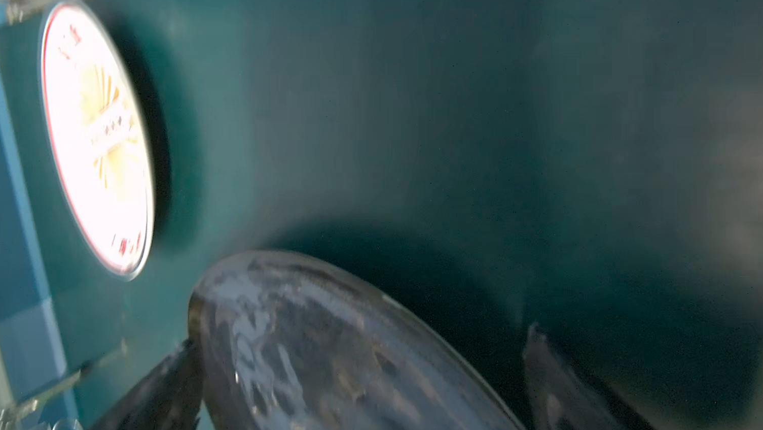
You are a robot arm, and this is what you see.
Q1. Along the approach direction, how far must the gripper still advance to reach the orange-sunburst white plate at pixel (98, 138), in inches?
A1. approx. 6.9 in

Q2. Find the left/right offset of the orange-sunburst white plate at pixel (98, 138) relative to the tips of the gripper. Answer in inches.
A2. left 7.7 in

